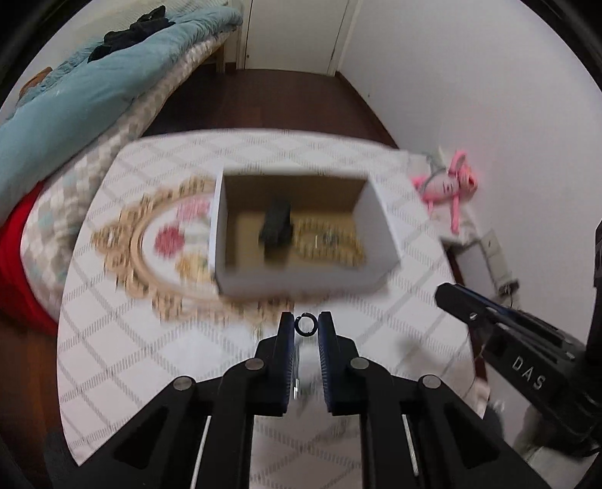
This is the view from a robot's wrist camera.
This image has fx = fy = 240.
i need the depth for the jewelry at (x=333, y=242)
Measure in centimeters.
28.5 centimeters.
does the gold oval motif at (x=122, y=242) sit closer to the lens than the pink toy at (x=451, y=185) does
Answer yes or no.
Yes.
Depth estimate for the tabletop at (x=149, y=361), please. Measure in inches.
7.0 inches.
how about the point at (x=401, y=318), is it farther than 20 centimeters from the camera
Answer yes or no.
Yes.
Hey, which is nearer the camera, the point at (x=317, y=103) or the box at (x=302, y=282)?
The box at (x=302, y=282).
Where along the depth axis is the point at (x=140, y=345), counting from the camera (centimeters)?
18.4 centimeters.
